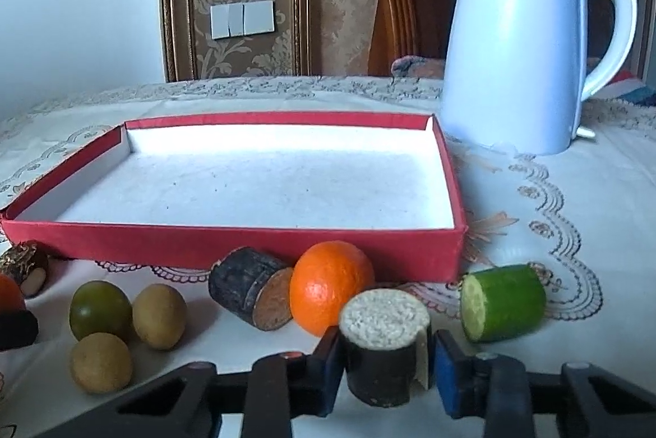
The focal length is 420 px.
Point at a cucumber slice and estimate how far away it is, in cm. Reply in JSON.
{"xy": [501, 302], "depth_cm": 17.6}
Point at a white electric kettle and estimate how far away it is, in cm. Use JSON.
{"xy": [517, 84], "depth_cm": 37.8}
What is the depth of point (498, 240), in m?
0.26
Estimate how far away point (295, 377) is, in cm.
9.6
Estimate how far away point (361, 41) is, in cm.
127.2
